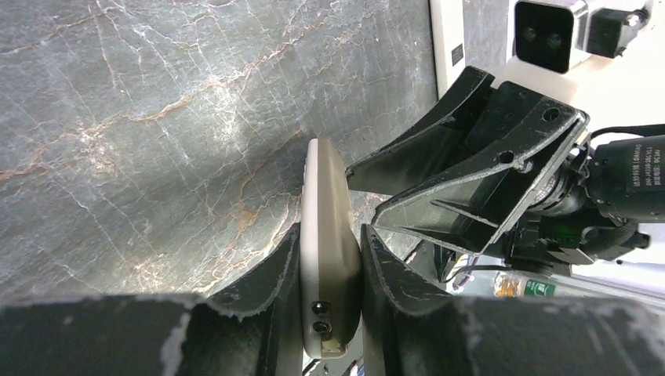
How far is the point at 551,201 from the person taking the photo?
246 millimetres

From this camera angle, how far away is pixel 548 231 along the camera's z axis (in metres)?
0.300

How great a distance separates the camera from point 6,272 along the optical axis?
0.114 meters

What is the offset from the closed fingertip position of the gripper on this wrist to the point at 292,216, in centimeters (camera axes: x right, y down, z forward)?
(-2.8, -0.1, 7.2)

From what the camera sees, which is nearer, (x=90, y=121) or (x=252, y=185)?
(x=90, y=121)

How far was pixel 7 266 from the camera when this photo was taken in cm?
11.4

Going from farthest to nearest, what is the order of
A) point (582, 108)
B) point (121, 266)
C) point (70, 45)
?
point (582, 108)
point (121, 266)
point (70, 45)

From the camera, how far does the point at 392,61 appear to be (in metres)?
0.296

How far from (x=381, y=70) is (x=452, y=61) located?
12.4 centimetres

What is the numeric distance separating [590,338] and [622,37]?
220mm

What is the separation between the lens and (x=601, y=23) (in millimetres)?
180

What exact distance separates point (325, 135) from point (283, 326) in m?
0.177

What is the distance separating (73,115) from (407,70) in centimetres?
27.1

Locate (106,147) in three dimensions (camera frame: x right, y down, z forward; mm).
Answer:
(-91, -16, 132)

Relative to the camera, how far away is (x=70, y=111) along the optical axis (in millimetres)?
122

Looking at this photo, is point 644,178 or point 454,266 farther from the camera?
point 454,266

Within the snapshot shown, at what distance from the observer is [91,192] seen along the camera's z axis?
13.0 centimetres

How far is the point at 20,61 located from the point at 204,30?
0.233ft

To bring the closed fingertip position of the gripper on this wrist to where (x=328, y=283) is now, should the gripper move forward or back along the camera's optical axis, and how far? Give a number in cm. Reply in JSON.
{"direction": "back", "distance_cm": 4.7}

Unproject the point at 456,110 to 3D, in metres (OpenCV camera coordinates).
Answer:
(0.077, -0.051, 0.219)

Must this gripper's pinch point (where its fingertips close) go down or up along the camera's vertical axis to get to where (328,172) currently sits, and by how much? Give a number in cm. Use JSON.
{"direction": "up", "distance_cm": 2.6}

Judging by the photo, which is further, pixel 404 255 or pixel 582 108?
pixel 404 255

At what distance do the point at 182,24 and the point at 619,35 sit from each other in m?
0.222

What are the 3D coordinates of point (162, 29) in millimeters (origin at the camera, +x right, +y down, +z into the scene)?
(-75, -68, 143)

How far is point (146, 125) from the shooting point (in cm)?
14.3

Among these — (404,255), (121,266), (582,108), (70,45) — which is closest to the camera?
(70,45)

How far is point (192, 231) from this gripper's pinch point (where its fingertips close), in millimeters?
72
